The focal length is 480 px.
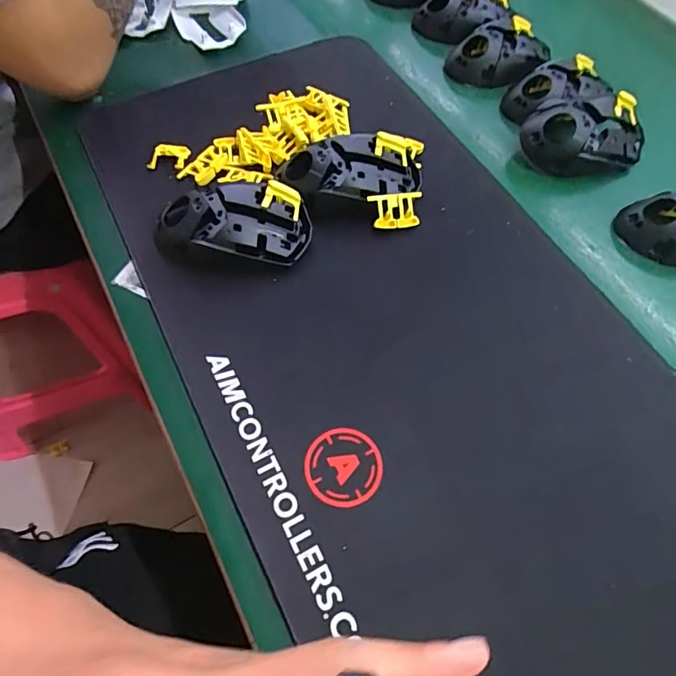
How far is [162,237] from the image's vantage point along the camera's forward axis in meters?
0.364

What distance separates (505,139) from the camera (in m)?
0.480

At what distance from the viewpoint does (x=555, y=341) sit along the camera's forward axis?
0.352m

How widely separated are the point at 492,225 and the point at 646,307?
0.135m

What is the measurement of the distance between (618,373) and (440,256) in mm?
152

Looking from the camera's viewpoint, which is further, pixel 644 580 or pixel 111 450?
pixel 111 450

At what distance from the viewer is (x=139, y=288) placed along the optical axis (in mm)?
361

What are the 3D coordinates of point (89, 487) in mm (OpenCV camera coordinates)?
(-525, 316, 1020)

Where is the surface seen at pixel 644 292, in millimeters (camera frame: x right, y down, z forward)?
(245, -37, 385)

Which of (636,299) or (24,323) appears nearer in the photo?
(636,299)

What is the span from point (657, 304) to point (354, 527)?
11.51 inches

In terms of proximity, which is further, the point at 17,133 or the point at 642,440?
the point at 17,133

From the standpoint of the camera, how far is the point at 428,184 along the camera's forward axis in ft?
1.332

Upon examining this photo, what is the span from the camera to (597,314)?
0.346 m

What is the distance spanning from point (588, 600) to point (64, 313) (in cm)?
75.7

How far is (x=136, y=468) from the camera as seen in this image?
1018 millimetres

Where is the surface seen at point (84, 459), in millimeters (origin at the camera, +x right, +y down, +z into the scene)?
(-540, 258, 1029)

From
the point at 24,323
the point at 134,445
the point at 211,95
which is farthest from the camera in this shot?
the point at 24,323

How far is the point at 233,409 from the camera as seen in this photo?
0.313 metres

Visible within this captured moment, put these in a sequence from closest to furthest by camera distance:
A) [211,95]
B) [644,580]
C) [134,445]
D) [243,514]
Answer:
[243,514], [644,580], [211,95], [134,445]

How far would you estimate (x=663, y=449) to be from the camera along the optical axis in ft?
1.050

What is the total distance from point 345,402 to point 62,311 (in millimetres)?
582

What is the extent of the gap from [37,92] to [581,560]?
58.5 cm
